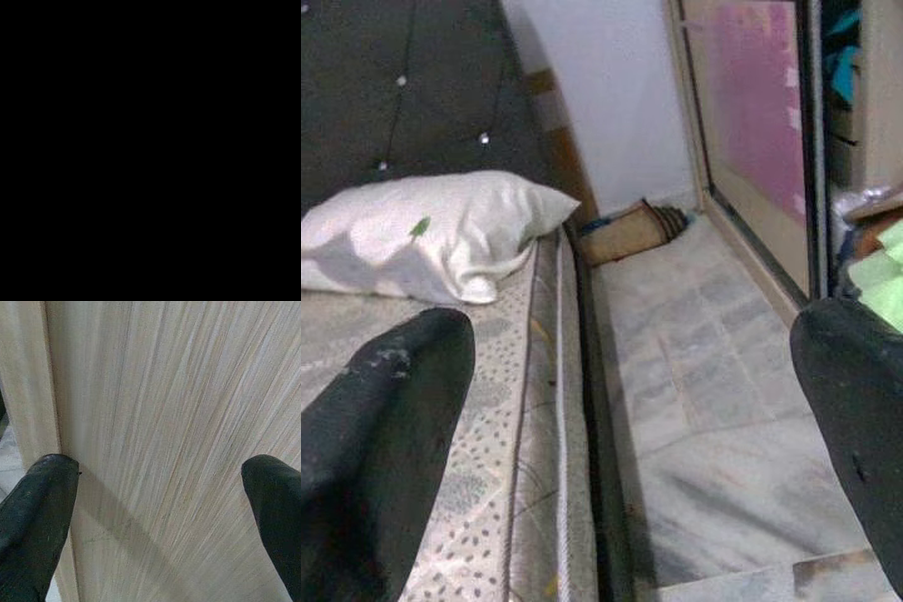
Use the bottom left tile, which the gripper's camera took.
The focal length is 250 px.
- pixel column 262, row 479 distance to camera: 0.088 m
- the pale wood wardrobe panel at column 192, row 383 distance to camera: 0.088 m
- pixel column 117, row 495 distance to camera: 0.125 m
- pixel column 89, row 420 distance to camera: 0.094 m
